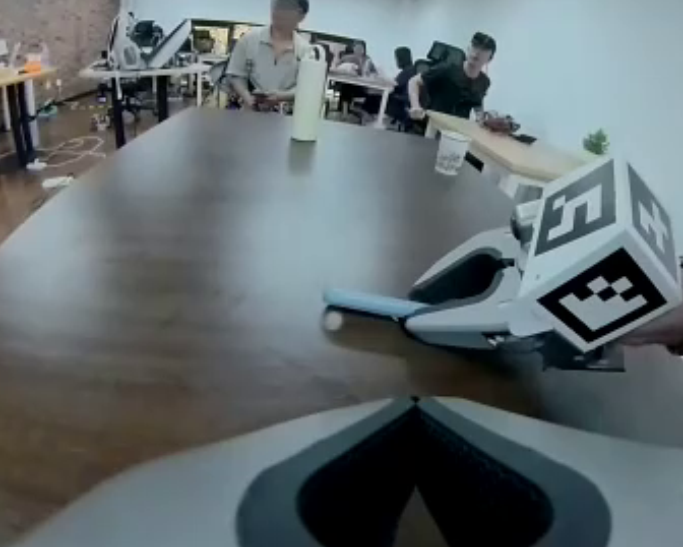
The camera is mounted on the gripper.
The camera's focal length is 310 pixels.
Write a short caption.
A gripper with black-and-white markers holds a light blue object over a dark wooden table.
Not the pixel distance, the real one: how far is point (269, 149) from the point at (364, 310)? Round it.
18 inches.
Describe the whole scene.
A gripper topped with a cube of black-and-white markers holds a slim light blue object at a dark wooden table, with another gripper's jaws in the foreground. A pale bottle and a white patterned cup stand farther back on the table. Behind it, several people and desks fill a bright office-like room.
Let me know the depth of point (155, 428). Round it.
7 inches.
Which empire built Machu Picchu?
The Inca Empire built Machu Picchu.
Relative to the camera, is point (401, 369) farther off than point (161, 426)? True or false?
True.
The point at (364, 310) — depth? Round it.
11 inches.
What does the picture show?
It shows a gripper holding a light blue object at a large dark table in a workspace, with people in the background.
